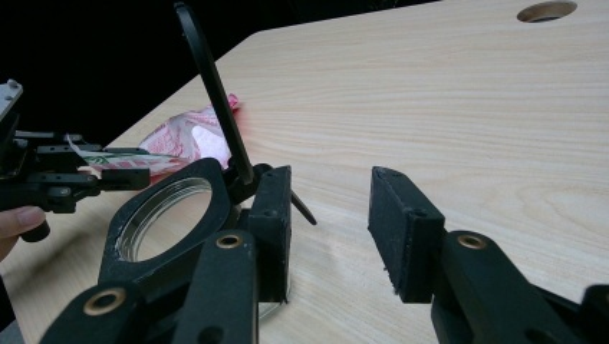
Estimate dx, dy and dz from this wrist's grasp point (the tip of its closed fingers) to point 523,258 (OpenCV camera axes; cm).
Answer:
(10.7, 3.9, 5.1)

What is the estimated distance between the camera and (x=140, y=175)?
29.7 centimetres

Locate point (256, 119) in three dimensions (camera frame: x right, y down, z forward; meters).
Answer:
(-0.059, -0.065, 0.390)

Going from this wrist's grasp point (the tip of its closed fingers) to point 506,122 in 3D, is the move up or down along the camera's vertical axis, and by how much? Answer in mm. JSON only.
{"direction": "up", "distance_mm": 44}

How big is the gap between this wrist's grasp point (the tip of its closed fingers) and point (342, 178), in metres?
0.146

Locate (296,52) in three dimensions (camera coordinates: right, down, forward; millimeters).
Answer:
(-12, -197, 512)

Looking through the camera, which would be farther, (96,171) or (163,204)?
(96,171)

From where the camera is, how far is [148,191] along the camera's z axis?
191 mm

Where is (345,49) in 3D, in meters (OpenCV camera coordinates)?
(0.060, -0.176, 0.448)

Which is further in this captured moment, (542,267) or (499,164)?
(499,164)

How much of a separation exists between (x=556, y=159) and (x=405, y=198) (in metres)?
0.178

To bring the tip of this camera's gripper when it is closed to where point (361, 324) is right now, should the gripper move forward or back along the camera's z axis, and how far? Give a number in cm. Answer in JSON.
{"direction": "forward", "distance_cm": 5.6}

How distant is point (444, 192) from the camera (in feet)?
0.691

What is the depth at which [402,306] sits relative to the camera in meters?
0.168

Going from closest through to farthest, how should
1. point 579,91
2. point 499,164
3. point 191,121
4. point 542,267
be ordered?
1. point 542,267
2. point 499,164
3. point 579,91
4. point 191,121

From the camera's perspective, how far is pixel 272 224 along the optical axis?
73mm

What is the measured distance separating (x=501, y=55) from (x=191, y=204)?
337 millimetres

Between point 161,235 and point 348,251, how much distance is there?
0.600 ft

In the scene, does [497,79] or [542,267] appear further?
[497,79]

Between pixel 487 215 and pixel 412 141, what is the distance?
90mm

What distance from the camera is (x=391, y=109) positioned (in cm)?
30.1

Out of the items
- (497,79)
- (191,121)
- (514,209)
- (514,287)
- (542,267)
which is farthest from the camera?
(191,121)

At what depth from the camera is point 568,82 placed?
0.797 feet

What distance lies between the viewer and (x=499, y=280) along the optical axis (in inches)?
2.21

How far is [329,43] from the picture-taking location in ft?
1.598

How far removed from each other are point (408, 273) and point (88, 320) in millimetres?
66

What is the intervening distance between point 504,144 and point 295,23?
5.030 ft
